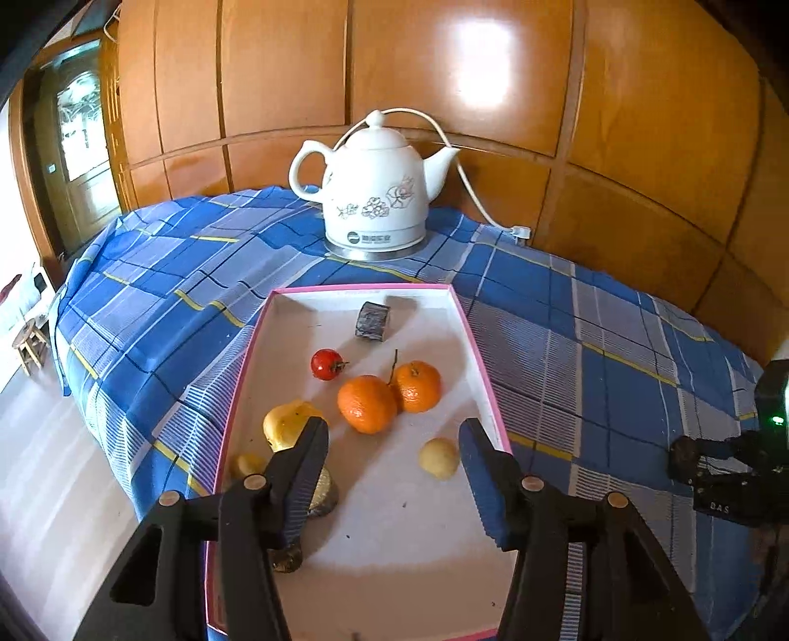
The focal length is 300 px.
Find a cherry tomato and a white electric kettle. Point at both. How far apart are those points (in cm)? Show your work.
Cherry tomato: at (327, 364), depth: about 23.8 cm
White electric kettle: at (379, 188), depth: about 33.3 cm
Difference across the image: about 20.8 cm
Depth difference = 33.3 - 23.8 = 9.5 cm
Straight-line distance = sqrt(difference across the image^2 + depth difference^2) = sqrt(20.8^2 + 9.5^2) = 22.9 cm
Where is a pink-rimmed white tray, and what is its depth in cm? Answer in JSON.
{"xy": [404, 561], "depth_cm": 15.2}
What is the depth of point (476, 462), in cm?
9.0
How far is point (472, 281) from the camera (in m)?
0.366
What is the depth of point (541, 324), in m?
0.322
